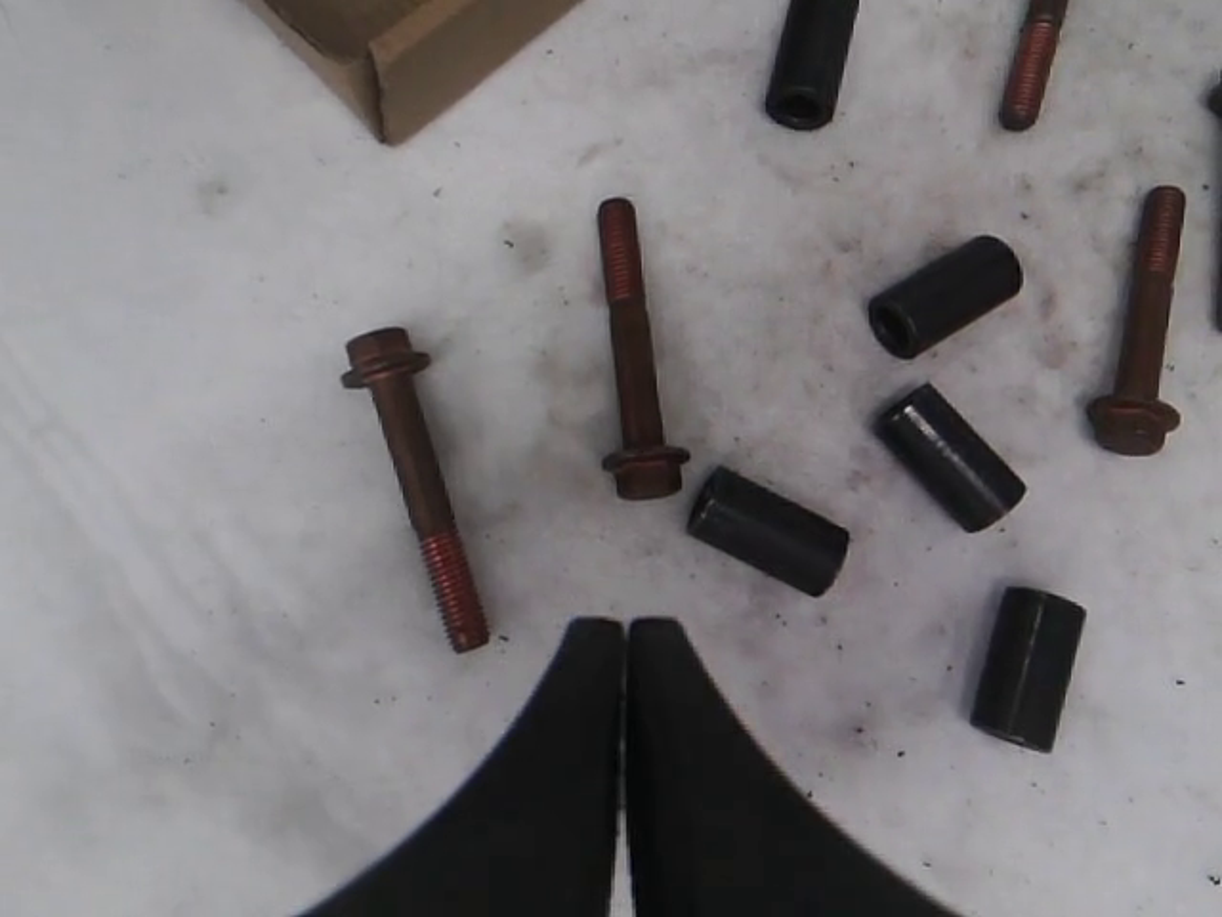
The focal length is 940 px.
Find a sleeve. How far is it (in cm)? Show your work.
Pixel: (768, 532)
Edges: (698, 496), (841, 568)
Apparent size = sqrt((841 - 698)**2 + (568 - 496)**2) = 160 px
Actual size ~ 3.6 cm
Depth = focal length * actual size / apparent size = 940 * 3.6 / 160 = 21.1 cm
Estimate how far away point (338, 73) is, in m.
0.206
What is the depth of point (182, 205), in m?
0.226
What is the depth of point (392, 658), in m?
0.212
